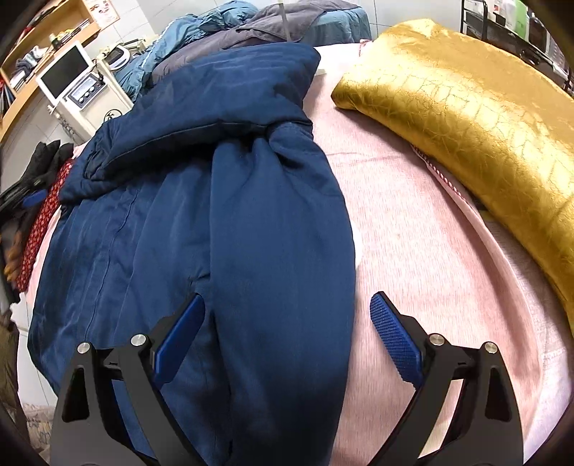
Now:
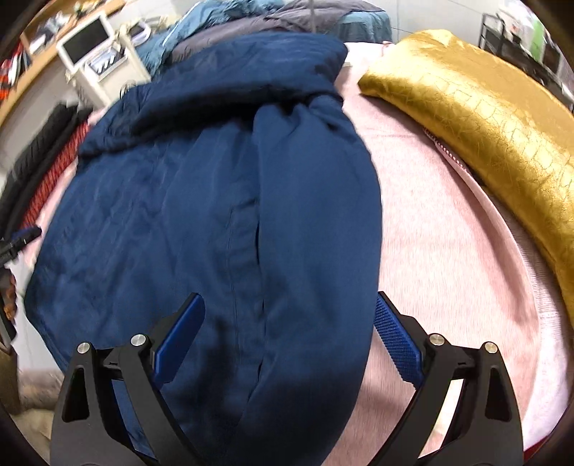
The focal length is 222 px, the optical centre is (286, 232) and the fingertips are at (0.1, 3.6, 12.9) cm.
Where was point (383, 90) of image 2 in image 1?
[359, 103]
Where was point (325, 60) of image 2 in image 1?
[289, 75]
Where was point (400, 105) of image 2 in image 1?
[381, 119]
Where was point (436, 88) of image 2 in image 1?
[423, 94]
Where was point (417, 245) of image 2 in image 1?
[403, 306]
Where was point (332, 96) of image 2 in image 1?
[297, 122]
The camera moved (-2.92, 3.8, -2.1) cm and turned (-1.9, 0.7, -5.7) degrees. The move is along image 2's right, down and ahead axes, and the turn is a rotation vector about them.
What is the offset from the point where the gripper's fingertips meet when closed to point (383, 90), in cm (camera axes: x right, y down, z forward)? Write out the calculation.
Match in image 1: (359, 103)
Lens distortion: too large to triangulate
Depth by eye ~ 19.2 cm
Right of the camera ~ 10.8 cm
Down from the camera ~ -15.8 cm
From the fingertips = (right, down, depth) - fingertips = (10.8, -15.8, 19.2) - (0.1, 3.6, 12.9) = (10.7, -19.4, 6.3) cm
Is that point where the fingertips would close? no
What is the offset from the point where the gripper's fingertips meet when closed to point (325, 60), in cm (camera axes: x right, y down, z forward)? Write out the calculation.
Match in image 1: (289, 75)
Lens distortion: too large to triangulate
Depth by eye ~ 19.4 cm
Right of the camera ~ 4.4 cm
Down from the camera ~ -19.8 cm
From the fingertips = (right, down, depth) - fingertips = (4.4, -19.8, 19.4) - (0.1, 3.6, 12.9) = (4.3, -23.4, 6.5) cm
Is that point where the fingertips would close? no
